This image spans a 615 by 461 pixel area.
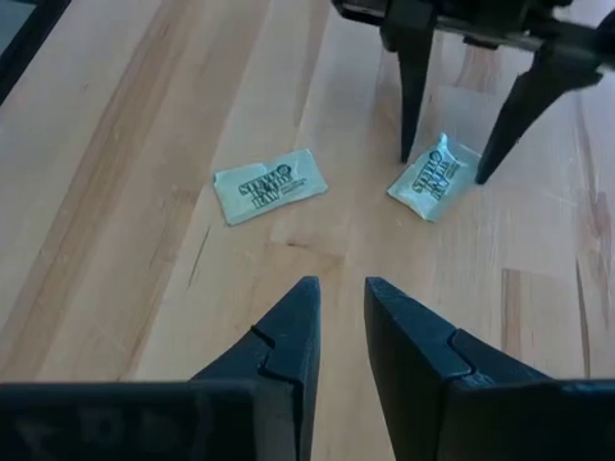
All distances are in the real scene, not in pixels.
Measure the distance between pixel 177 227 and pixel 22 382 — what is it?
10.3 centimetres

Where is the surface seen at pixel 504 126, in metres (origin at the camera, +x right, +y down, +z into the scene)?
(0.110, -0.058, 0.231)

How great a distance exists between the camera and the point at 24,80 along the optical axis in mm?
270

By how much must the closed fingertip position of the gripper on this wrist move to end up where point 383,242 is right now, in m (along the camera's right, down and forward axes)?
(0.031, -0.011, 0.126)

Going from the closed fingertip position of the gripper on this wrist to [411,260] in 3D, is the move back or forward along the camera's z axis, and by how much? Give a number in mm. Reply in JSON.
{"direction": "forward", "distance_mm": 122}

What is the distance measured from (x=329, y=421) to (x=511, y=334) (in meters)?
0.10

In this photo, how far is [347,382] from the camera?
0.667ft

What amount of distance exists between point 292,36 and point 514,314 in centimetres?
23.4

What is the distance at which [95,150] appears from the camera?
0.822 ft

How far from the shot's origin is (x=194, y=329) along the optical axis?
0.21 m

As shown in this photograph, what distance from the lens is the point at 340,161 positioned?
0.839ft

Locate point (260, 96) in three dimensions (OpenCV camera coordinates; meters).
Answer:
(-0.031, -0.088, 0.274)

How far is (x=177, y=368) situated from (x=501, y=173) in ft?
0.71

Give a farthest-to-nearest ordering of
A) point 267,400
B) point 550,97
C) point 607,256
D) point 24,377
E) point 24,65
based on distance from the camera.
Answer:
point 24,65 > point 607,256 > point 550,97 > point 24,377 > point 267,400

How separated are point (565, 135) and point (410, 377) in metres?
0.27

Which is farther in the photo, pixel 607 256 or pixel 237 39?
pixel 237 39

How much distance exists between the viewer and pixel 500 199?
251 millimetres

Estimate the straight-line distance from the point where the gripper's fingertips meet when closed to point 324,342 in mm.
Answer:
109

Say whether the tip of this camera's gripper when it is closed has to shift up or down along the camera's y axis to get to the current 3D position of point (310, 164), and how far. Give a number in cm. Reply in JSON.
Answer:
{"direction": "up", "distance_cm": 5.8}

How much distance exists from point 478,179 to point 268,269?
0.14 m

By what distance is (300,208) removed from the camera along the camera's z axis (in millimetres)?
241

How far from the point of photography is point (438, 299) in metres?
0.22

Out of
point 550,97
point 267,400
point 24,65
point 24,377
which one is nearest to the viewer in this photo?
point 267,400

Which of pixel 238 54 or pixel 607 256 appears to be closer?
pixel 607 256

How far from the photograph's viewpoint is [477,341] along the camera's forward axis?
7.2 centimetres

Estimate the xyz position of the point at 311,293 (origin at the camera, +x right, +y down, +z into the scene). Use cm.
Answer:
(0.1, 1.4, 9.3)
